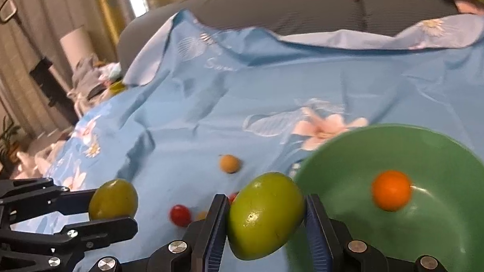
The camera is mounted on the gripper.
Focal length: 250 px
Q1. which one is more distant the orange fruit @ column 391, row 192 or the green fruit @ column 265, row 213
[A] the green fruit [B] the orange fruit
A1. [B] the orange fruit

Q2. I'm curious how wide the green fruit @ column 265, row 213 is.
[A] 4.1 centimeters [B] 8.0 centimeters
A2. [A] 4.1 centimeters

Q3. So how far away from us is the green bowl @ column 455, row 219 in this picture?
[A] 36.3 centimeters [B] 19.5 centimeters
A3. [B] 19.5 centimeters

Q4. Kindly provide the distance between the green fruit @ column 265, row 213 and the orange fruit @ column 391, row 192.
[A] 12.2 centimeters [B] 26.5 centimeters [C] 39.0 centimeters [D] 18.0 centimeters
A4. [D] 18.0 centimeters

